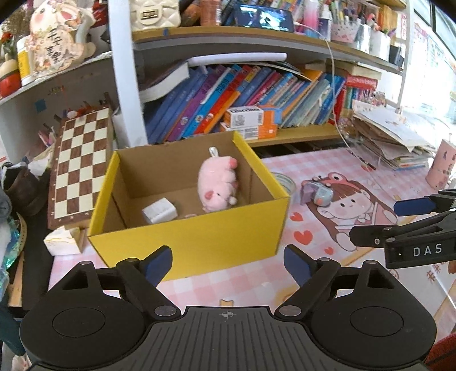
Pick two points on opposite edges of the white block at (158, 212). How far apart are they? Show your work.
True size ~ 5.6 cm
Endpoints: (145, 219), (174, 205)
Size in the image = sqrt((174 - 145)**2 + (219 - 205)**2) = 32 px
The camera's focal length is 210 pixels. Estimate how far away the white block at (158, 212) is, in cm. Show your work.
Distance = focal length * true size / size in the image = 210 * 5.6 / 32 = 36.8 cm
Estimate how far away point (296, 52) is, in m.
0.61
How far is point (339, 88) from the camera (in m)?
0.58
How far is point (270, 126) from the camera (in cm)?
53.3
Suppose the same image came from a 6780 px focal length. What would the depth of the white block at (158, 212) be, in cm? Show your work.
Distance = focal length * true size / size in the image = 6780 * 5.6 / 32 = 1186.5 cm
